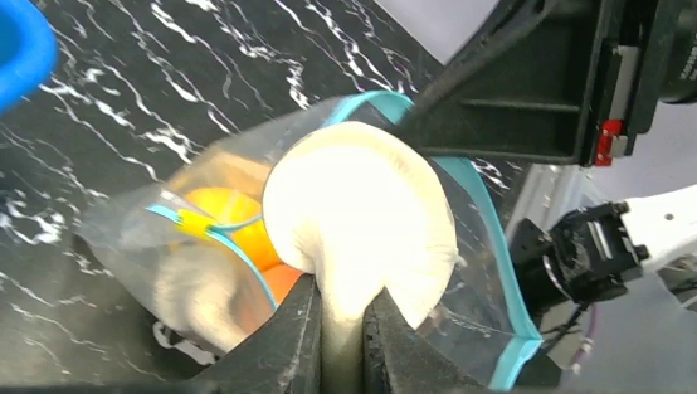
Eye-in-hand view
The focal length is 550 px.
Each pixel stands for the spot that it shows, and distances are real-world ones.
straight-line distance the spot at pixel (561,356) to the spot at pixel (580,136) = 0.442 meters
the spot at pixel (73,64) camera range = 0.458 meters
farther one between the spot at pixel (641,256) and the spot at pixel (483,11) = the spot at pixel (483,11)
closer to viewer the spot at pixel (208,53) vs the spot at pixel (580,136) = the spot at pixel (580,136)
